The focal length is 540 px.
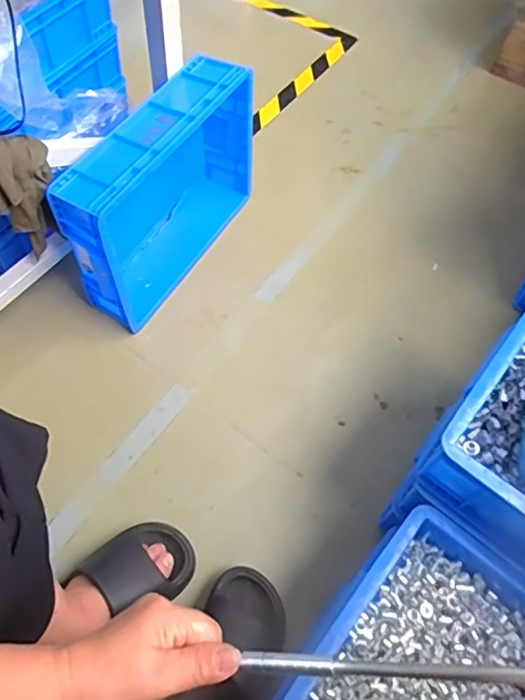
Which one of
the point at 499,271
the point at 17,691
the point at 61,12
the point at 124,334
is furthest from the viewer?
the point at 499,271

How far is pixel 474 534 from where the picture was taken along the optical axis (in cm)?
63.1

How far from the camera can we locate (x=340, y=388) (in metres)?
0.938

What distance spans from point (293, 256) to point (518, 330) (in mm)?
492

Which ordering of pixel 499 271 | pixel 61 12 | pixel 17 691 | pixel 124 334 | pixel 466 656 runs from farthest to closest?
pixel 499 271 → pixel 124 334 → pixel 61 12 → pixel 466 656 → pixel 17 691

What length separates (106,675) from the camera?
0.373 m

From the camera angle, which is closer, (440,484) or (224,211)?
(440,484)

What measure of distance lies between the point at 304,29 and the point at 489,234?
29.69 inches

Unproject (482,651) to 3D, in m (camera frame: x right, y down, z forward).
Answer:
(0.219, 0.302, 0.601)

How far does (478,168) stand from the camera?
3.995ft

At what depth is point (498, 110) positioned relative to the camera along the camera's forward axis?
1329 mm

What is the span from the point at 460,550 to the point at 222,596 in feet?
0.961

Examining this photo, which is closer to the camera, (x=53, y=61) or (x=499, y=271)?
(x=53, y=61)

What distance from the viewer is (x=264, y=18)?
4.608ft

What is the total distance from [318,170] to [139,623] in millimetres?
973

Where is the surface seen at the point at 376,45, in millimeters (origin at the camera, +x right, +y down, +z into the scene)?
(291, -781, 1369)

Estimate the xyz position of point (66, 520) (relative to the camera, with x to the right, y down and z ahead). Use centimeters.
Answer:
(-28.8, 24.8, 79.6)

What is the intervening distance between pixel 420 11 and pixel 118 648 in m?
1.725

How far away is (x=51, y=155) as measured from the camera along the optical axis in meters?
0.745

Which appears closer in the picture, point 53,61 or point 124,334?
point 53,61

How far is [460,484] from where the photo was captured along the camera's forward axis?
2.040ft

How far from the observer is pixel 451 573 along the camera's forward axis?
647 millimetres

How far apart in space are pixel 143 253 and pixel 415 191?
23.28 inches
